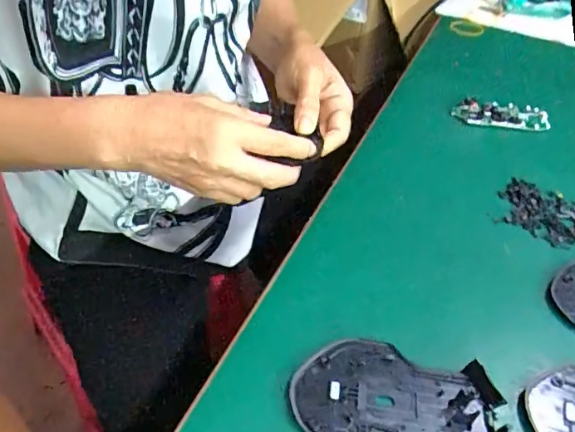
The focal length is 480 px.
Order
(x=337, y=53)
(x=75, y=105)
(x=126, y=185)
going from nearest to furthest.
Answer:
(x=75, y=105)
(x=126, y=185)
(x=337, y=53)

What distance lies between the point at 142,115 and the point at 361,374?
244mm

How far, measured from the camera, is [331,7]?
777 millimetres

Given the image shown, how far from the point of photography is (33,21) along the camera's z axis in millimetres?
375

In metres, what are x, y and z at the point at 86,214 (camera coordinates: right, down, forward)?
(-0.230, -0.001, 0.551)

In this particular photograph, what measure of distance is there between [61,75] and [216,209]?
260 millimetres

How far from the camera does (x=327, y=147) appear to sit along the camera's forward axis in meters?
0.455

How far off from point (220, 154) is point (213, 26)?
155mm

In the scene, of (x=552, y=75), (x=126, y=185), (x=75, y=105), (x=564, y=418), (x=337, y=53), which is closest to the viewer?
(x=564, y=418)

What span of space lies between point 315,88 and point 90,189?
0.866 ft

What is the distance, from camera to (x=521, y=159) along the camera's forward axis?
461 mm

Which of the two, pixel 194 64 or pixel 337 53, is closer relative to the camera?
pixel 194 64

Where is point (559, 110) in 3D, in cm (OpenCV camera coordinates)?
(30.3, -11.8, 53.8)

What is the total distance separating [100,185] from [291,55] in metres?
0.244

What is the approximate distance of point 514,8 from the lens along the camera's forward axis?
72.6 cm

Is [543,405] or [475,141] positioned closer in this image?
[543,405]

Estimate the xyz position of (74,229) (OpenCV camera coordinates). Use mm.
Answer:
(-244, 16, 553)

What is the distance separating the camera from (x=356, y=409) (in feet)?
0.907

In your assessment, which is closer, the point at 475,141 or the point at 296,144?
the point at 296,144

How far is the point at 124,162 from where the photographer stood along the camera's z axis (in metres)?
0.378

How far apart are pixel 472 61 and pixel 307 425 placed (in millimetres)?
504

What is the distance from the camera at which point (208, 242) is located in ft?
2.036

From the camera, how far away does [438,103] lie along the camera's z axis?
20.45 inches
